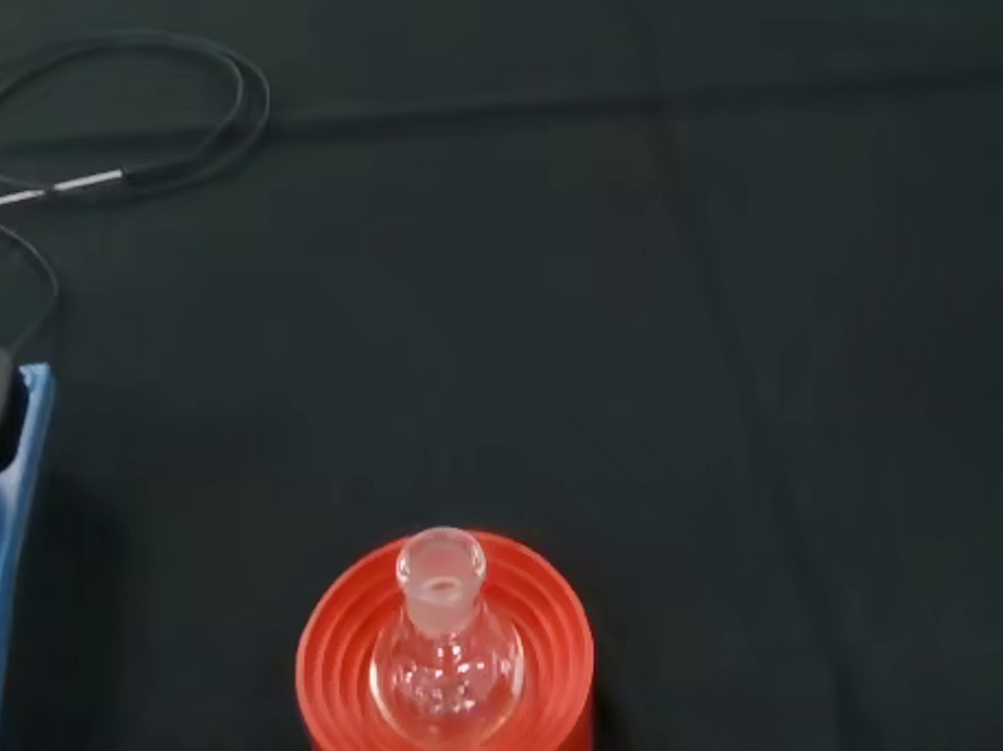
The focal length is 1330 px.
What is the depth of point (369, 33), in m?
0.788
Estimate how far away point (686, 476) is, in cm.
54.3
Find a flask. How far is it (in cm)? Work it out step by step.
Pixel: (443, 653)
Edges: (390, 626), (520, 657)
Span in pixels = sqrt((520 - 390)^2 + (657 - 626)^2) = 134 px
True span: about 4.3 cm
Depth = focal length * true span / span in pixels = 1330 * 4.3 / 134 = 42.7 cm
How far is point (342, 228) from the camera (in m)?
0.658
